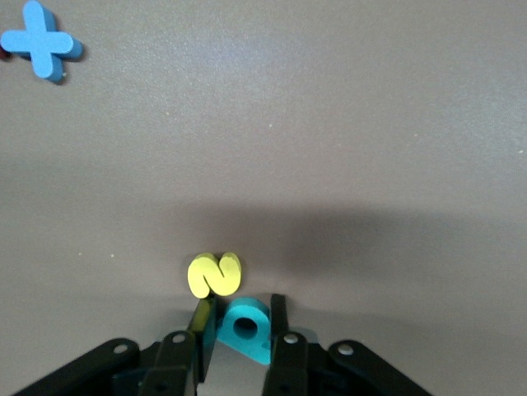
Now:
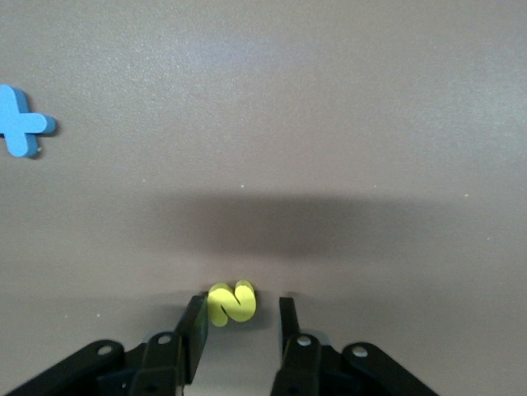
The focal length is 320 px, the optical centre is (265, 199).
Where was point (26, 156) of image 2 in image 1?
[51, 80]
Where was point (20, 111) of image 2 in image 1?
[48, 30]
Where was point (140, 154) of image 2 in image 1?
[164, 85]
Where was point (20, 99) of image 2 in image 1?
[49, 18]
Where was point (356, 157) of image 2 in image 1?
[392, 102]
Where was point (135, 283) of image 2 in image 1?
[150, 222]
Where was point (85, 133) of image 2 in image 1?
[110, 60]
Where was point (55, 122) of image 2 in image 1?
[82, 47]
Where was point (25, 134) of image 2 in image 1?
[51, 55]
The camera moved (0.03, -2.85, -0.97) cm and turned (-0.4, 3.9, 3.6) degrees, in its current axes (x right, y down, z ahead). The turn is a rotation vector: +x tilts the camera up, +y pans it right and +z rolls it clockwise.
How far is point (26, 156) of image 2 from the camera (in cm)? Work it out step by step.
In image 1: (51, 80)
Lens distortion: small
Corrected for the turn = (51, 80) rotated by (0.4, -3.9, -3.6) degrees = (10, 86)
Parallax in y = 86 - 156 = -70 px
Pixels from centre = 86 - 199 = -113 px
Depth = (focal length × move down - pixels from centre × move ahead) / parallax = (320 × (-2.85) - (-113) × (-0.97)) / (-70) = (-912 - 109.61) / (-70) = -1021.61 / (-70) = 14.6 cm
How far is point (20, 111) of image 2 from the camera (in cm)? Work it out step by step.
In image 1: (48, 30)
Lens distortion: small
Corrected for the turn = (48, 30) rotated by (0.4, -3.9, -3.6) degrees = (3, 34)
Parallax in y = 34 - 111 = -77 px
Pixels from centre = 34 - 199 = -165 px
Depth = (focal length × move down - pixels from centre × move ahead) / parallax = (320 × (-2.85) - (-165) × (-0.97)) / (-77) = (-912 - 160.05) / (-77) = -1072.05 / (-77) = 13.9 cm
